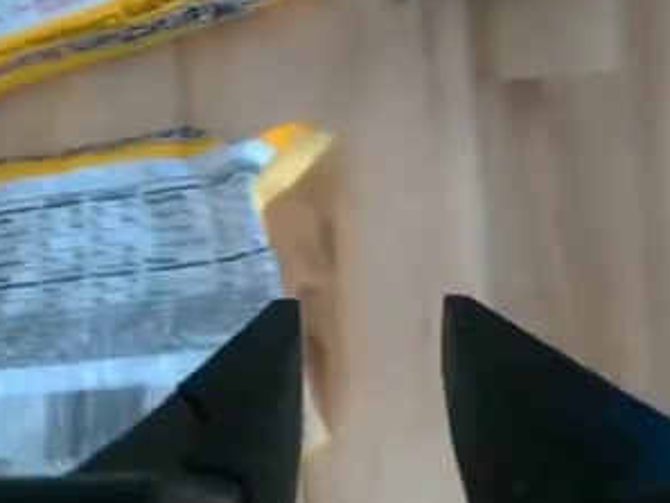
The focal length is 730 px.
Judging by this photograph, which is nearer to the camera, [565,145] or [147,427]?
[147,427]

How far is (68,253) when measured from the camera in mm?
204

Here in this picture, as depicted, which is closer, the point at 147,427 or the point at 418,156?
the point at 147,427

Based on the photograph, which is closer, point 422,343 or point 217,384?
point 217,384

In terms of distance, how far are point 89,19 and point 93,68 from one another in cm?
3.1

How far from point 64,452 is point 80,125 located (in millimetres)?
105

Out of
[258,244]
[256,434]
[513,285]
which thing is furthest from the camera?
[513,285]

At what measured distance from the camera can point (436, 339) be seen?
21.8 cm

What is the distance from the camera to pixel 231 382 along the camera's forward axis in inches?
3.04

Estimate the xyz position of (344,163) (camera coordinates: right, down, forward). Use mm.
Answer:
(3, -27, 226)

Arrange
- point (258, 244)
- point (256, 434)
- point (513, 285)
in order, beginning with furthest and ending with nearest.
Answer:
point (513, 285)
point (258, 244)
point (256, 434)

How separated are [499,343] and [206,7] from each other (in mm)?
165

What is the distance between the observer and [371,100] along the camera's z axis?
0.225 m

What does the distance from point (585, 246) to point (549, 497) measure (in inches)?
6.09

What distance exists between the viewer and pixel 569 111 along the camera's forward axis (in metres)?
0.217

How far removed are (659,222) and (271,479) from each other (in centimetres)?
17.3

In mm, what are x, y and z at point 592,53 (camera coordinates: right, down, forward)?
(77, -59, 217)

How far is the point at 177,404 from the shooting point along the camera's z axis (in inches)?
2.84

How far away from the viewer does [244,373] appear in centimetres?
8.0

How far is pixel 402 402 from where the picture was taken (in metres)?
0.219

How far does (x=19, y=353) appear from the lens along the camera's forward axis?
0.202 metres

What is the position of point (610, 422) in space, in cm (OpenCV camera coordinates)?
(2.5, 1.6, 7.0)

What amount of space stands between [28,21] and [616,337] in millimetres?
193
